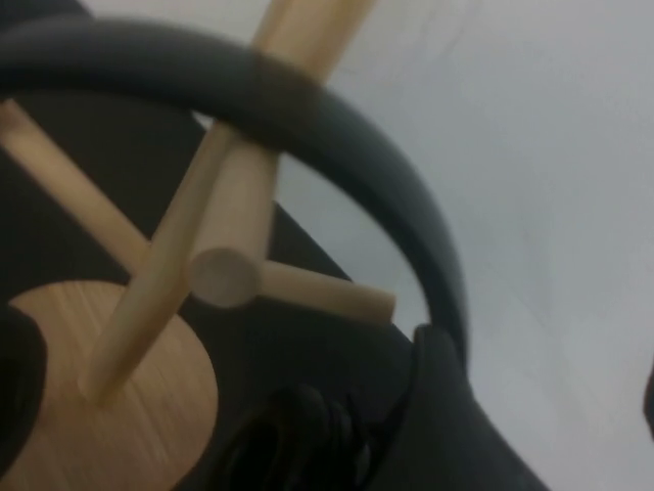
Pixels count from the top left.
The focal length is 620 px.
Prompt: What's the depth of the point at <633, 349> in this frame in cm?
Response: 31.2 cm

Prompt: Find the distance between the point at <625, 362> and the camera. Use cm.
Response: 31.5 cm

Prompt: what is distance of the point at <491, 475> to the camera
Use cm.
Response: 7.3 cm

